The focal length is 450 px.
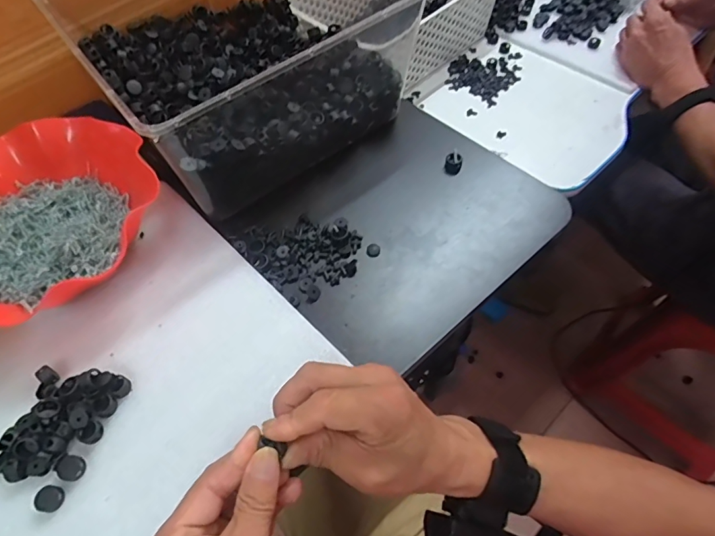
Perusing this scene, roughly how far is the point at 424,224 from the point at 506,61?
1.549 ft

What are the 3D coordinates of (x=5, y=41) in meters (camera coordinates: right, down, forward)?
(-0.393, -0.251, 0.476)

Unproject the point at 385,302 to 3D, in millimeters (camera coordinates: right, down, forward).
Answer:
(24, 31, 400)

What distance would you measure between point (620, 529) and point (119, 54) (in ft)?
2.090

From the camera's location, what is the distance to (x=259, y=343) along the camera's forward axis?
368 mm

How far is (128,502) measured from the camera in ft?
1.022

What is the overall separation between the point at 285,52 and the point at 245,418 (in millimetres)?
483

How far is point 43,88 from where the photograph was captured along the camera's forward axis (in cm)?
52.3

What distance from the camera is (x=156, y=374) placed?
35.9cm

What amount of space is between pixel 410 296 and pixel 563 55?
60.3cm

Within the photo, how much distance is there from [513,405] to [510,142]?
2.461ft

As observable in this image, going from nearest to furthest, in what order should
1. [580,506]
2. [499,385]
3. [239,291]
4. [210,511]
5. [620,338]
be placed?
[210,511]
[580,506]
[239,291]
[620,338]
[499,385]

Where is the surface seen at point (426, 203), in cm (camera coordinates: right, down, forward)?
(6.8, -6.6, 46.4)

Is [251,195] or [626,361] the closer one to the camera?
[251,195]

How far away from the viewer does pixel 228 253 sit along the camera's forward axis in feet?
1.375

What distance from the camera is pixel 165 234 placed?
43.6 cm

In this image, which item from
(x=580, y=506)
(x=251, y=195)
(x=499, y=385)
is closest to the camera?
(x=580, y=506)

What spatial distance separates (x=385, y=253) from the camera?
16.87 inches

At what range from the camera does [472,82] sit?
737 mm

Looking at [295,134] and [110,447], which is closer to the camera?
[110,447]

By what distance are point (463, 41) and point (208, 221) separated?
560 millimetres

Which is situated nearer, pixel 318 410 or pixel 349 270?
pixel 318 410

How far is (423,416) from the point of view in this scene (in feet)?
0.941
